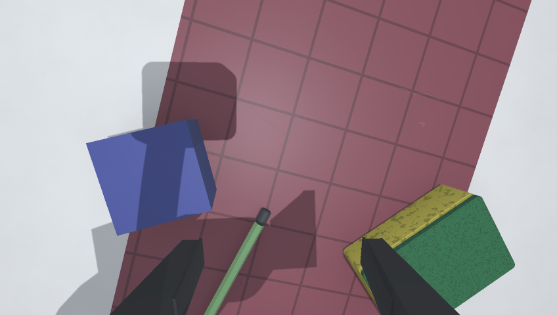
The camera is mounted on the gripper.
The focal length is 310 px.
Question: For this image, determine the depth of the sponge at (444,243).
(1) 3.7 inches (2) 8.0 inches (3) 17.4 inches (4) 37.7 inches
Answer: (2) 8.0 inches

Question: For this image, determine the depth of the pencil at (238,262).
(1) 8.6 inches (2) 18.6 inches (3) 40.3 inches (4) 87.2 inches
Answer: (1) 8.6 inches

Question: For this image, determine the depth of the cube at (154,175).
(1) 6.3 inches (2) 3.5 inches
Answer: (1) 6.3 inches

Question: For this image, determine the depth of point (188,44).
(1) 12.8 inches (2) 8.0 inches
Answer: (2) 8.0 inches

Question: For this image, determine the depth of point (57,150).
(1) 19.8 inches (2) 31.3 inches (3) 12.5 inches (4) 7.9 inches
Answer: (4) 7.9 inches

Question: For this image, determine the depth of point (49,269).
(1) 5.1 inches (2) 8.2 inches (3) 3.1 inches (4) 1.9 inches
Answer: (2) 8.2 inches

